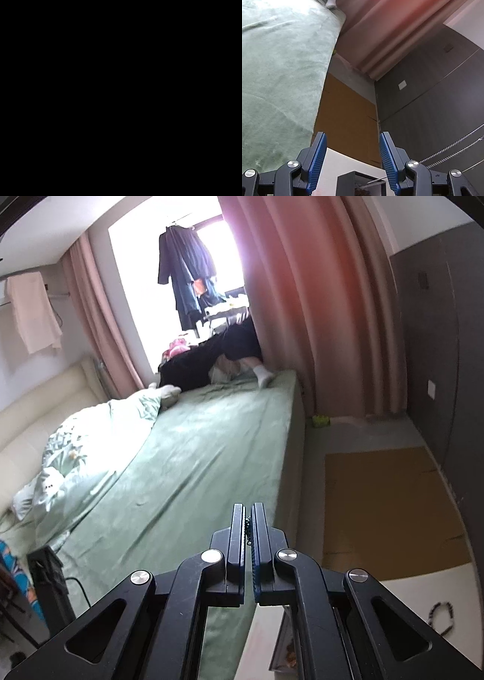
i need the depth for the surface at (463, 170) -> roughly 63.9 centimeters
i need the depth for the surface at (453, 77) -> roughly 103.3 centimeters
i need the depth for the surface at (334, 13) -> roughly 108.6 centimeters
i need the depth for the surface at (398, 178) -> roughly 7.4 centimeters
